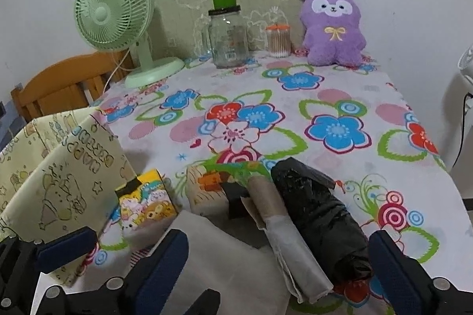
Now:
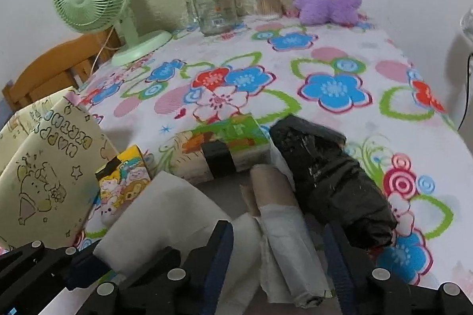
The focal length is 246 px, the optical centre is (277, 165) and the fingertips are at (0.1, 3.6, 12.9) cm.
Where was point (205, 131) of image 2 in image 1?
[221, 170]
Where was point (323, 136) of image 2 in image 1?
[317, 180]
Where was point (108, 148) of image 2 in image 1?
[127, 168]
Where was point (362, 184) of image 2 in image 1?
[348, 226]
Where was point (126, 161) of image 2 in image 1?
[146, 182]
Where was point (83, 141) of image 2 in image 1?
[105, 159]
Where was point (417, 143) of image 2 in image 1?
[410, 182]
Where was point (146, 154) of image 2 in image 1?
[163, 178]
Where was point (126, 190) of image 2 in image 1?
[147, 209]
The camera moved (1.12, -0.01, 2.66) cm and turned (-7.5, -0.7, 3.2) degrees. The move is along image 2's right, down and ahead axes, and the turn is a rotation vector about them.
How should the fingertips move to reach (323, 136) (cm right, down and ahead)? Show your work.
Same point in image 1: (317, 180)
Lens distortion: small
With the camera's turn undone = (317, 180) rotated by (7.5, 0.7, -3.2) degrees = (320, 145)
Shift in y = 145 − 136 = 9 px, too small to triangulate
Depth ≈ 16.3 cm
Right of the camera = (x − centre x) × depth / focal length = (323 − 277) × 16.3 / 246 = 3.0 cm
Down from the camera = (y − centre y) × depth / focal length = (136 − 165) × 16.3 / 246 = -1.9 cm
Offset = (right, down, depth) − fingertips = (3.0, -1.9, 16.3) − (0.1, 3.6, 12.9) = (2.9, -5.5, 3.4) cm
Would closing now pinch that exact spot? no
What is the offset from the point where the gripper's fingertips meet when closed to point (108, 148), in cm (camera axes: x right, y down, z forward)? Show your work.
Same point in image 1: (127, 168)
Lens distortion: too large to triangulate
Depth ≈ 20.8 cm
Right of the camera ≈ -17.4 cm
Down from the camera ≈ -1.8 cm
Offset = (right, down, depth) − fingertips = (-17.4, -1.8, 20.8) − (0.1, 3.6, 12.9) = (-17.5, -5.4, 7.9) cm
Would closing now pinch that exact spot? no
